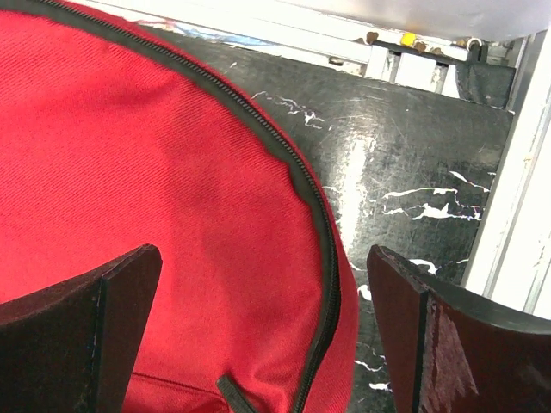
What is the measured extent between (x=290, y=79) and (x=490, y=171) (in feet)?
0.416

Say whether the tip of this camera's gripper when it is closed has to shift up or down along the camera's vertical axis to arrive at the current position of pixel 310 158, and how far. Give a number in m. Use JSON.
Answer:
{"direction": "up", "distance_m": 0.046}

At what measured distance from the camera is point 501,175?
0.215 m

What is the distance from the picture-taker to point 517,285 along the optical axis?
22.6 centimetres

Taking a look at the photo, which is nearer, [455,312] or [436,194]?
[455,312]

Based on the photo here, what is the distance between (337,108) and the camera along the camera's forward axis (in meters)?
0.208

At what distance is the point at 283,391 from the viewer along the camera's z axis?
7.41 inches

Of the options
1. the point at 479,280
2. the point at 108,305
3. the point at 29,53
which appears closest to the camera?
the point at 108,305

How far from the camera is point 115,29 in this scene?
0.159 meters

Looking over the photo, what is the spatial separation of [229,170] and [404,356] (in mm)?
100

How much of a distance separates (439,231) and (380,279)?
108mm

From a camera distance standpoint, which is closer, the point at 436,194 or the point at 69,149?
the point at 69,149

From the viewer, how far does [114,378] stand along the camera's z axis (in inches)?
4.30

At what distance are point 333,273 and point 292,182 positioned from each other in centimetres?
4.3

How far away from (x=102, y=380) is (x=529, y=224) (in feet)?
0.770

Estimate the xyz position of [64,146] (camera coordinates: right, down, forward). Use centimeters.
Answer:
(-9.8, -2.8, 17.4)

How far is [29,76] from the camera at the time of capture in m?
0.167

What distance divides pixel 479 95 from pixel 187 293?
0.669ft

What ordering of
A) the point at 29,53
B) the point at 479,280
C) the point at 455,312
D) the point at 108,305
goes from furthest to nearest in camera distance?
1. the point at 479,280
2. the point at 29,53
3. the point at 108,305
4. the point at 455,312

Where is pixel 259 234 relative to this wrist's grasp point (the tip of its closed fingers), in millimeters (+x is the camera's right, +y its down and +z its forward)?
(-2, -7, 20)

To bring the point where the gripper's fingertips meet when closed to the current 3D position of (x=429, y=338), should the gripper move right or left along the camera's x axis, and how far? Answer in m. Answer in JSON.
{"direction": "right", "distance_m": 0.043}

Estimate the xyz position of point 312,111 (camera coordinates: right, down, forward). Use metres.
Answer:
(0.021, -0.053, 0.208)

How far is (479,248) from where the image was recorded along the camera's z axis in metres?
0.221

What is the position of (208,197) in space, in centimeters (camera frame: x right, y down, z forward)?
(-3.0, -0.4, 17.0)

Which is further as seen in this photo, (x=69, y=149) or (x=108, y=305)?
(x=69, y=149)

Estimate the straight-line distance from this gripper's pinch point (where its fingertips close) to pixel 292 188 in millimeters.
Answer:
31

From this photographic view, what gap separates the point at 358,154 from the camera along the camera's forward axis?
0.212 metres
